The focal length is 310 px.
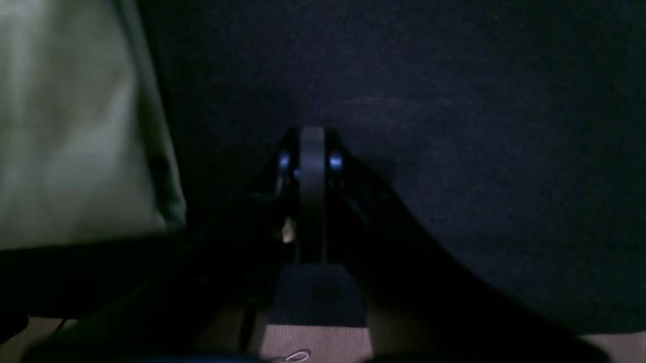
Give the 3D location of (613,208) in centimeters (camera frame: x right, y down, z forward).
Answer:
(13.6, 1.3, 14.7)

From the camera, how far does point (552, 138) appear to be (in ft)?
0.461

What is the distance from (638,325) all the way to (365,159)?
168 mm

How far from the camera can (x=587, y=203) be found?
0.147 meters

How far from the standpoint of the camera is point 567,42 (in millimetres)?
130

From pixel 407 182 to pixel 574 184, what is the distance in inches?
3.00

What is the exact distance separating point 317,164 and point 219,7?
9.5cm

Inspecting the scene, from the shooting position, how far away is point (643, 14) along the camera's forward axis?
125 millimetres

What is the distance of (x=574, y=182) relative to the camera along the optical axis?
14.5 centimetres

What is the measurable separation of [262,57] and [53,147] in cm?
10.9

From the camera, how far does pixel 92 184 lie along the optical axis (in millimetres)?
145

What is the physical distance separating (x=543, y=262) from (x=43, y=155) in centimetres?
25.0

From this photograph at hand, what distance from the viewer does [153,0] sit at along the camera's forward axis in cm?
13.5

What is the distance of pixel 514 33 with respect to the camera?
13.0 centimetres

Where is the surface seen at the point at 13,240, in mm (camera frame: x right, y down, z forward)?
(-168, 32, 164)

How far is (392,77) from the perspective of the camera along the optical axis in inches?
5.43

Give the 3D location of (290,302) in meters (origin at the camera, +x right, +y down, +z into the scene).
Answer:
(-0.018, 0.066, 0.172)

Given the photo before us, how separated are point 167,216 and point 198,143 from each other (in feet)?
0.136
